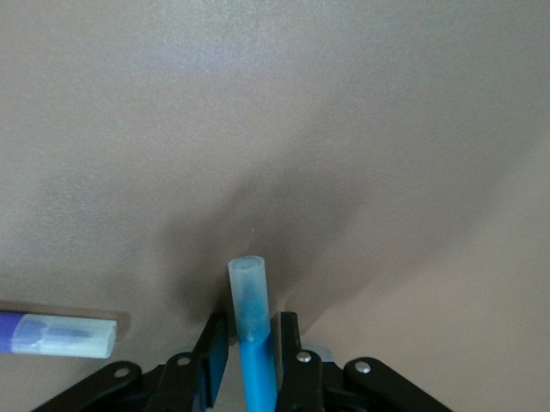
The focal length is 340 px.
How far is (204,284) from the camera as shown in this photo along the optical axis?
0.146 m

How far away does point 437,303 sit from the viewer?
16.7cm

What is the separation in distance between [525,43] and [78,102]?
0.175 metres

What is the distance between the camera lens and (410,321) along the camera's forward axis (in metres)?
0.168

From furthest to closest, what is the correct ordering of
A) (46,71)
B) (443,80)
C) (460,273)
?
1. (460,273)
2. (443,80)
3. (46,71)

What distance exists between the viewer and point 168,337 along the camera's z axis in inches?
5.96

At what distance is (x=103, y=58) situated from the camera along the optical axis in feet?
0.386

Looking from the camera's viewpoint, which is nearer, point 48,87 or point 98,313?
point 48,87

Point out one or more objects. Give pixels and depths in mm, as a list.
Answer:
- marker (251, 337): 141 mm

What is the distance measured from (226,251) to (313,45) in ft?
0.289

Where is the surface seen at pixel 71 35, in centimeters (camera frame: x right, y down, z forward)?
(-6.9, -5.8, 11.5)

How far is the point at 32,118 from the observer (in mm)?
120

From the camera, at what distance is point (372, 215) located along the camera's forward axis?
0.149m

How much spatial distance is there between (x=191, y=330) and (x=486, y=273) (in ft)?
0.475

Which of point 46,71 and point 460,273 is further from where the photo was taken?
point 460,273

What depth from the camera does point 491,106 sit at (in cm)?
14.3

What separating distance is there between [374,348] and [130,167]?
0.142m

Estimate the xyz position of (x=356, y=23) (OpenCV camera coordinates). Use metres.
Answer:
(0.030, -0.068, 0.126)
